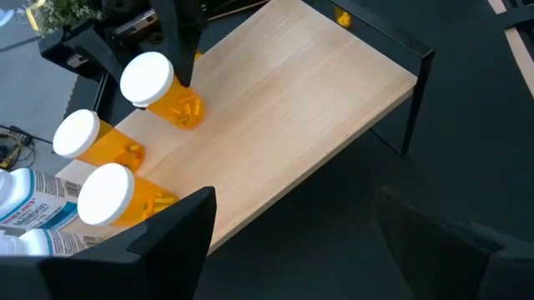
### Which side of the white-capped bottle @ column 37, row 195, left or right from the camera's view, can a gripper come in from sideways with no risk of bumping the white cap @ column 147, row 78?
Left

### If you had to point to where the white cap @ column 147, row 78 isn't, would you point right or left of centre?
Right

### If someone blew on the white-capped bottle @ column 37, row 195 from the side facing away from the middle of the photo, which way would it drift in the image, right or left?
Right

